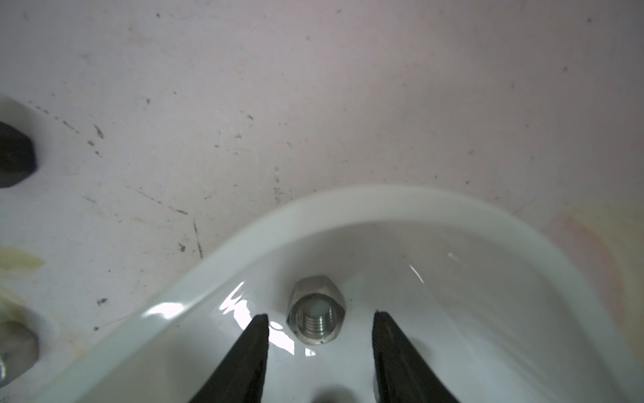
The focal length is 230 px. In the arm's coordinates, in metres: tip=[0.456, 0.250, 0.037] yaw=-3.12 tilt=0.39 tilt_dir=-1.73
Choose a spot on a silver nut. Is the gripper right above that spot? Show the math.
Silver nut: pixel (316, 304)
Going straight down, the gripper lands at: (319, 326)
Gap right in the picture ≈ -0.002 m
Gap up in the picture ≈ 0.008 m
Picture right, in the arm's axes = (cos(yaw), sin(yaw)) = (cos(-3.12), sin(-3.12)) = (-1.000, -0.022)
Picture up, in the arm's axes = (-sin(yaw), cos(yaw)) = (0.022, -1.000)
Move = gap right × picture right + gap up × picture up = -0.002 × (-1.000, -0.022) + 0.008 × (0.022, -1.000) = (0.002, -0.008) m
New position = tip + move = (0.456, 0.250) + (0.002, -0.008) = (0.458, 0.242) m
Distance to move = √(0.002² + (-0.008)²) = 0.008 m
Lined up (within 0.02 m)? 0.008 < 0.02, so yes
